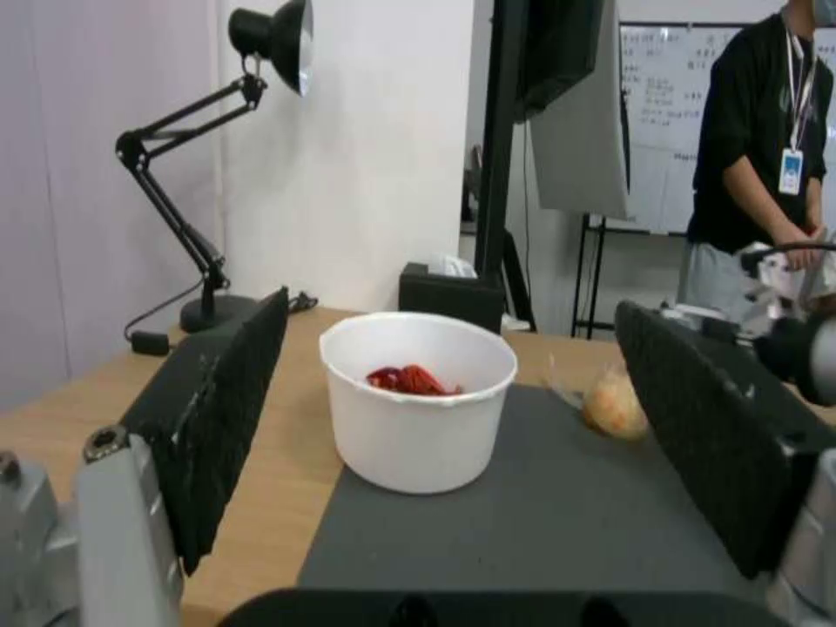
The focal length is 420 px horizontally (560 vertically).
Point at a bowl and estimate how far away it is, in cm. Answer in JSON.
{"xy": [414, 445], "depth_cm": 41.4}
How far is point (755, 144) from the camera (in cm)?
143.9
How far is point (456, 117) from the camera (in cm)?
86.6
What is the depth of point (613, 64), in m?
1.586
